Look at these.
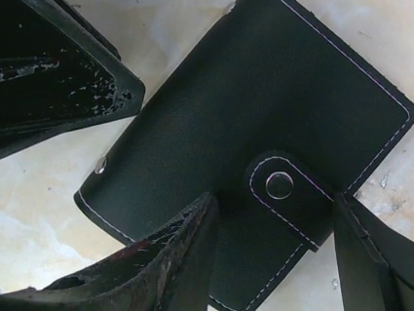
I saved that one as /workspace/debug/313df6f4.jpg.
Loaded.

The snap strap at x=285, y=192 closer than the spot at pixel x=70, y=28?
no
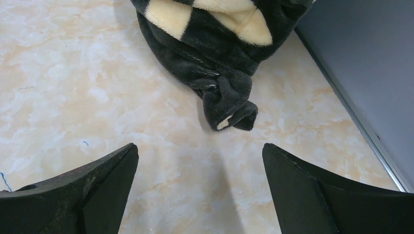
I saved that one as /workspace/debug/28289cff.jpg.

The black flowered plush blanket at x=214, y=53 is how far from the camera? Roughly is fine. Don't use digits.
twenty-one centimetres
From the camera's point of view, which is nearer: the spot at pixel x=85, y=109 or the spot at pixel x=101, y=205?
the spot at pixel x=101, y=205
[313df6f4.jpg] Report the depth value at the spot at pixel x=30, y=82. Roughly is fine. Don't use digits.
eleven centimetres
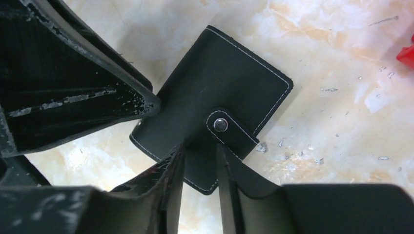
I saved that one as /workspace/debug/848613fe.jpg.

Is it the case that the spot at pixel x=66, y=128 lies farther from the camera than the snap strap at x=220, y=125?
no
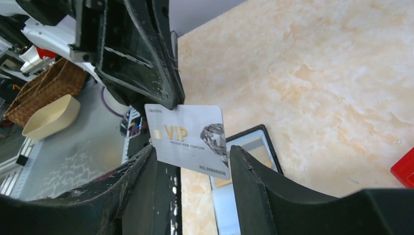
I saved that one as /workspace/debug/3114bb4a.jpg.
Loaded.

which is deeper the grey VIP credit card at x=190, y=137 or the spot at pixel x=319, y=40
the spot at pixel x=319, y=40
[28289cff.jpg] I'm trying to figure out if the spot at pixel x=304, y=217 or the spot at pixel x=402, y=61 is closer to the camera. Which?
the spot at pixel x=304, y=217
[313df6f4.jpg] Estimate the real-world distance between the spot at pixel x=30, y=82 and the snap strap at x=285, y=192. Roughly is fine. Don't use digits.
eight centimetres
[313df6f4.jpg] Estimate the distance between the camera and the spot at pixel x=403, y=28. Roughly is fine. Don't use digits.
fifteen centimetres
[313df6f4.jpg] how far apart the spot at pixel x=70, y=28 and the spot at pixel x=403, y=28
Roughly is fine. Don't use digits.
twelve centimetres
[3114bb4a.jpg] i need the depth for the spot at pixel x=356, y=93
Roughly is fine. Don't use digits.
thirty-two centimetres
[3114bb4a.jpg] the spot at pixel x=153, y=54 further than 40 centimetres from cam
no
